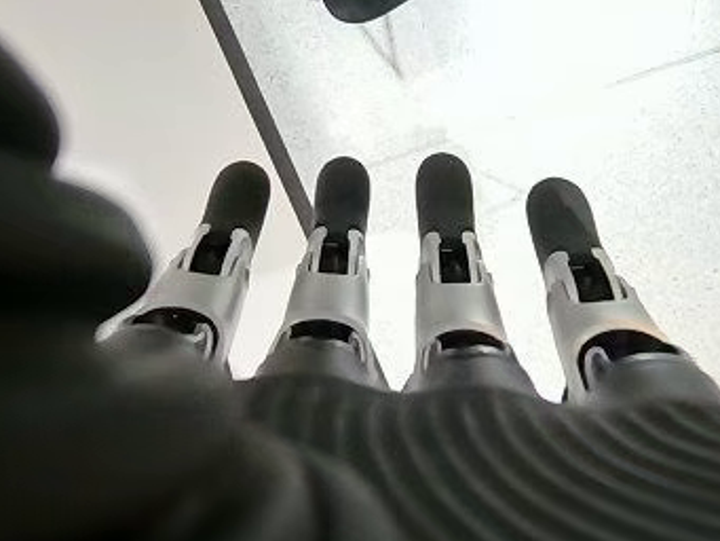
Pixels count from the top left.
How far apart, point to point, are the point at 573,7 and the point at 36,22, in mm? A rough figure will do.
Approximately 417 mm.

I need the depth offset of the point at 395,153 relative to the point at 573,7, please. [mm] A rough figure will do.
Approximately 93 mm.

Camera-to-point at 444,85 range, in mm? A rough figure will do.
Approximately 568 mm.

Depth of the point at 104,36 from the viewer, in mm? A rough figure will do.
Approximately 374 mm.

